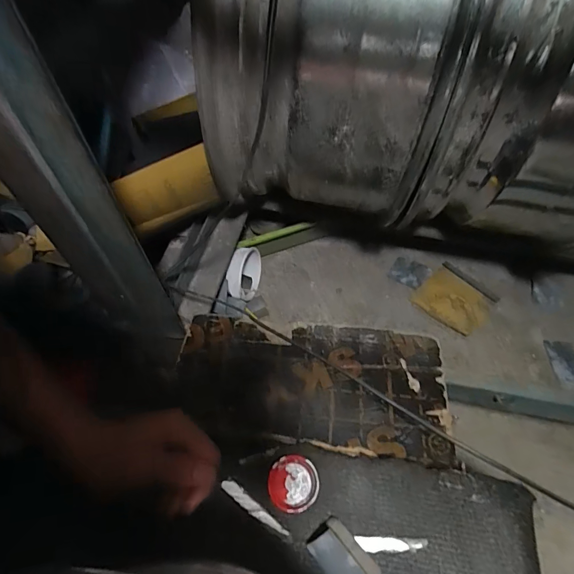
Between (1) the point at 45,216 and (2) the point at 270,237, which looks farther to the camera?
(2) the point at 270,237

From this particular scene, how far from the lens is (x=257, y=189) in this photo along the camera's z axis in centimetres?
54.4

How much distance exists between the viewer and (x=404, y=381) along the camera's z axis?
0.43 metres

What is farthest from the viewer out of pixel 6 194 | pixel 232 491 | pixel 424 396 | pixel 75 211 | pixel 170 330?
pixel 6 194

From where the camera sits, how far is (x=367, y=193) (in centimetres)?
46.9

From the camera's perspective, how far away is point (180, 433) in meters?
0.30

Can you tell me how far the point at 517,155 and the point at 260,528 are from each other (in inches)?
16.89

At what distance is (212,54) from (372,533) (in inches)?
18.22

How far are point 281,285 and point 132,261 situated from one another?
0.38m

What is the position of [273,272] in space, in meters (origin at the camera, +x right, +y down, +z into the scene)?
(-0.025, -0.028, 0.727)

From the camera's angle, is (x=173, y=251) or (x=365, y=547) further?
(x=173, y=251)

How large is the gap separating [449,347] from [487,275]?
18.1cm

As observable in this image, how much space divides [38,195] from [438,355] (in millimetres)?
433

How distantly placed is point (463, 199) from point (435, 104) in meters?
0.15

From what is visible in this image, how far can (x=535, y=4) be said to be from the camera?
0.30 m

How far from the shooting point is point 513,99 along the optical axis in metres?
0.34

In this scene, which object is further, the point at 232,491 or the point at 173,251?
the point at 173,251

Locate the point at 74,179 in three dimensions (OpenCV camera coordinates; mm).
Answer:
(-155, -78, 278)

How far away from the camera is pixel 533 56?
0.32 m

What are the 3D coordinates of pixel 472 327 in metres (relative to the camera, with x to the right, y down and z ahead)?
(0.320, 0.070, 0.660)

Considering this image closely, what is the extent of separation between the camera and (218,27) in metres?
0.36

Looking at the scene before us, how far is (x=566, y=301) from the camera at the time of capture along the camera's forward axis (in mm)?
694

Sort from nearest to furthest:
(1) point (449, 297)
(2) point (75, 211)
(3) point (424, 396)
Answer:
(2) point (75, 211)
(3) point (424, 396)
(1) point (449, 297)
